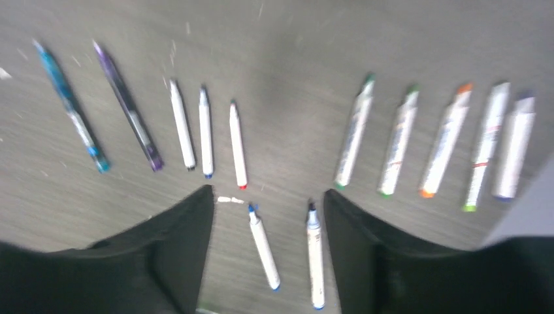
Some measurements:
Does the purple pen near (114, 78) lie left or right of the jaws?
left

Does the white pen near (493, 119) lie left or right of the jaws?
right

